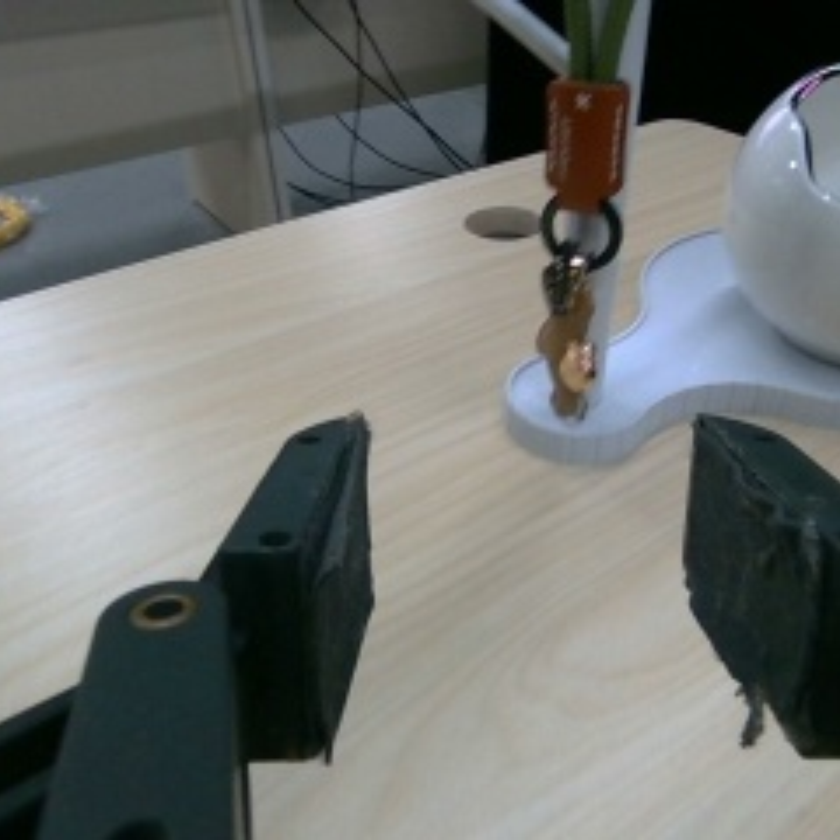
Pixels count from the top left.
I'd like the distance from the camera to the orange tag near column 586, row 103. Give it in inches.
Approximately 8.8 inches
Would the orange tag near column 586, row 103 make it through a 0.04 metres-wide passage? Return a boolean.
True
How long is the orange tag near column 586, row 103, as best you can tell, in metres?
Approximately 0.038 metres
